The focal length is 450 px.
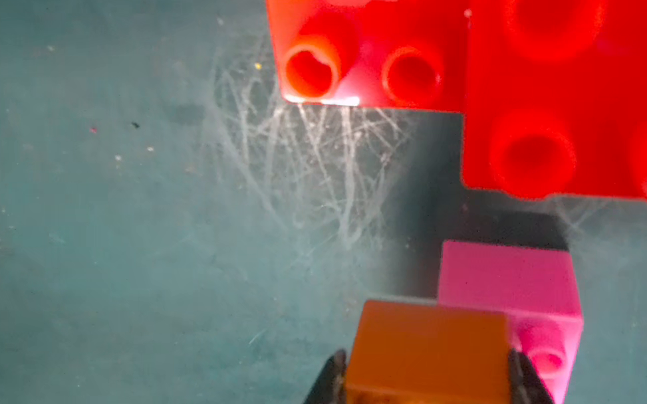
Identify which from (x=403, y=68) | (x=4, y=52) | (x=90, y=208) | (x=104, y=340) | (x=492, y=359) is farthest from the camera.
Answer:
(x=104, y=340)

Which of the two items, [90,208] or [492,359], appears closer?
[492,359]

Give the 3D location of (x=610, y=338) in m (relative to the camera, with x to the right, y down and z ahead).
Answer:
(0.075, 0.033, 0.110)

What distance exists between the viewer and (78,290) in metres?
0.152

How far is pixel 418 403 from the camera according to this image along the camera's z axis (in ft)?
0.276

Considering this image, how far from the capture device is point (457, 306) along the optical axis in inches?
3.65

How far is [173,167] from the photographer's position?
0.373 ft

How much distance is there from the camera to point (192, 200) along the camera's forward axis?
0.389 feet

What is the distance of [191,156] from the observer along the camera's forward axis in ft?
0.361

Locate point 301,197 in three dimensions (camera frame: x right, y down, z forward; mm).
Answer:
(-4, -2, 109)

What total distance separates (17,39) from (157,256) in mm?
58

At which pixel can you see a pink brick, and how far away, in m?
(520, 297), 0.091 m

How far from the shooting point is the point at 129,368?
172mm

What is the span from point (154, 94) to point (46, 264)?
0.234ft

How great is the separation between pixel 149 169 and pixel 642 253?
0.116 metres

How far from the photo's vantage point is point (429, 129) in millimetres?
89

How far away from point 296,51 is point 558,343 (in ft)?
0.245

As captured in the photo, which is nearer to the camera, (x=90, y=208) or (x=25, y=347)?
(x=90, y=208)

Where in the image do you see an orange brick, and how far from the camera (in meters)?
(427, 399), 0.083 meters
